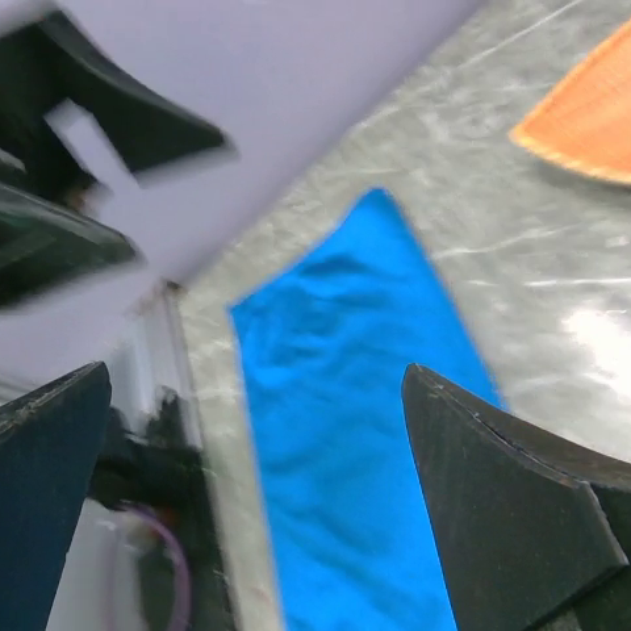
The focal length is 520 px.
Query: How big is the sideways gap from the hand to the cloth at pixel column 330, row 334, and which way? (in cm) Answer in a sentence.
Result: The off-center distance of the cloth at pixel column 330, row 334 from the gripper centerline is 6.2 centimetres to the right.
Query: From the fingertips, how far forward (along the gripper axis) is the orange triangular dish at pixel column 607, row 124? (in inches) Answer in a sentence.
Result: The forward offset of the orange triangular dish at pixel column 607, row 124 from the gripper's fingertips along the gripper's pointing direction is 11.2 inches.
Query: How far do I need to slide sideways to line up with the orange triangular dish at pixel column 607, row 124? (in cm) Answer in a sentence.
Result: Measured left/right from the fingertips, the orange triangular dish at pixel column 607, row 124 sits 26.2 centimetres to the right.
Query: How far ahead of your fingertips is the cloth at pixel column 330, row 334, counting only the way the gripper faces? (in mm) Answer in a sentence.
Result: The approach depth from the fingertips to the cloth at pixel column 330, row 334 is about 233 millimetres.
